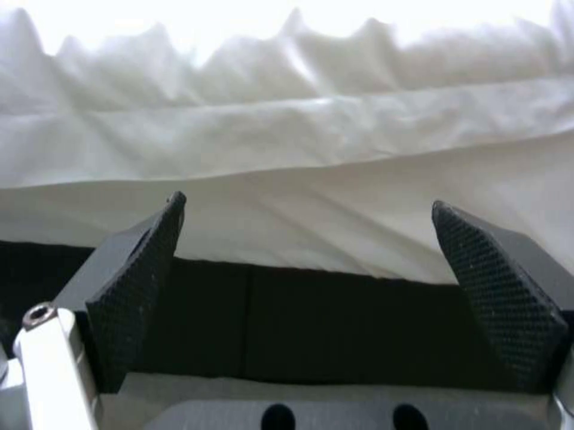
viewer distance to the spot at pixel (96, 285) (mm) = 76
the spot at pixel (100, 262) distance from viewpoint (mm) = 85
the spot at pixel (100, 262) distance from the spot at pixel (43, 352) (mm) = 26
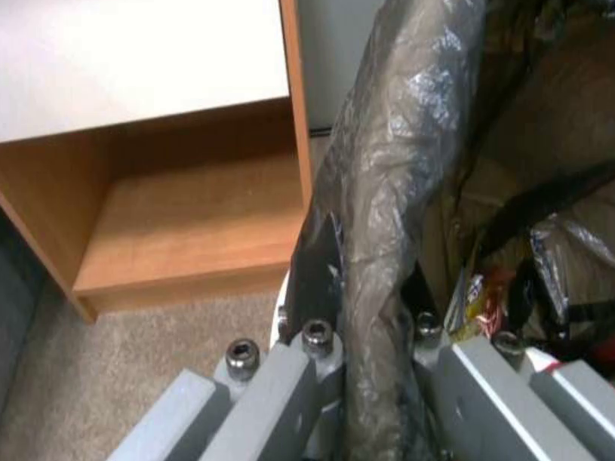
viewer distance to the spot at pixel (103, 49) (mm) = 328
the spot at pixel (227, 37) distance from viewpoint (mm) = 341
the spot at pixel (230, 208) distance from the spot at pixel (170, 246) (mm) = 91
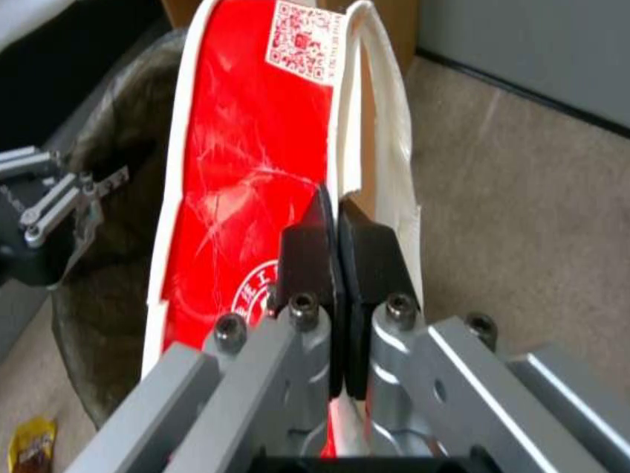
viewer distance to the spot at pixel (9, 47) (mm) = 429
the spot at pixel (330, 283) distance from viewpoint (mm) = 102
the spot at pixel (330, 283) distance from the spot at pixel (324, 308) (mm) = 7
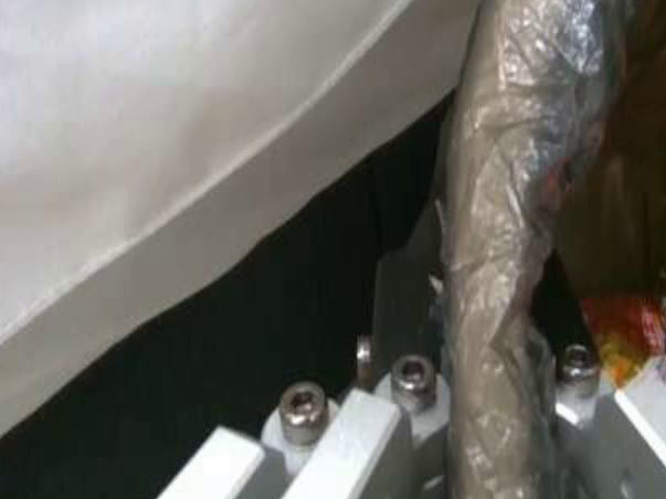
viewer distance to the spot at pixel (475, 200) (mm) = 84
the spot at pixel (145, 0) distance from viewpoint (mm) = 89
the spot at pixel (518, 101) distance from the spot at pixel (272, 486) (mm) = 58
